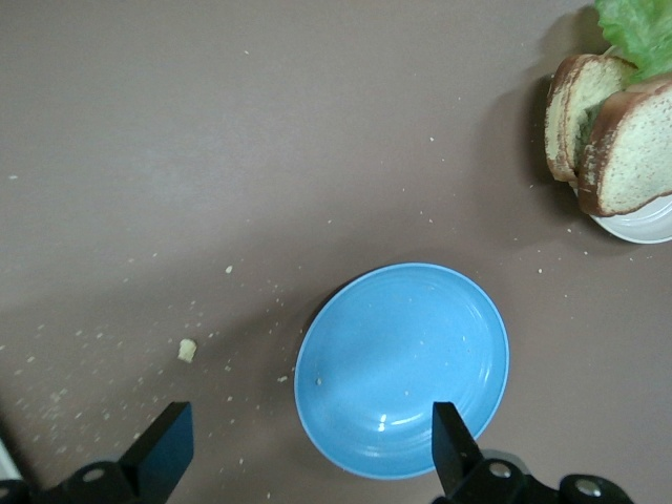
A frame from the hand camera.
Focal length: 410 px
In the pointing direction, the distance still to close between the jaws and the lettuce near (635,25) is 8 in.
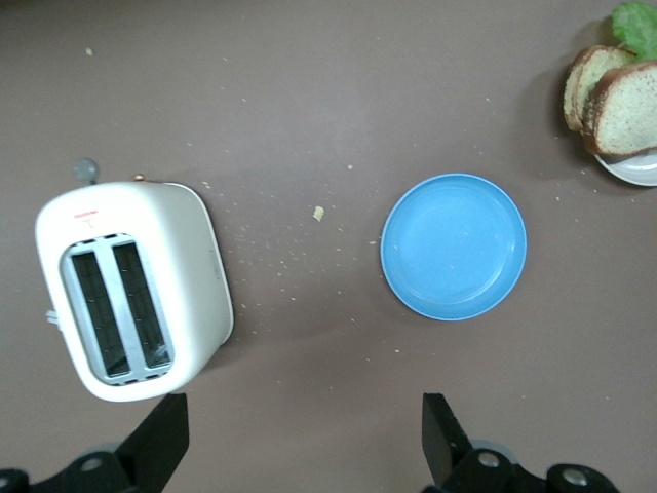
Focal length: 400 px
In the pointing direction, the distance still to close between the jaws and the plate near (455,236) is 15 in.
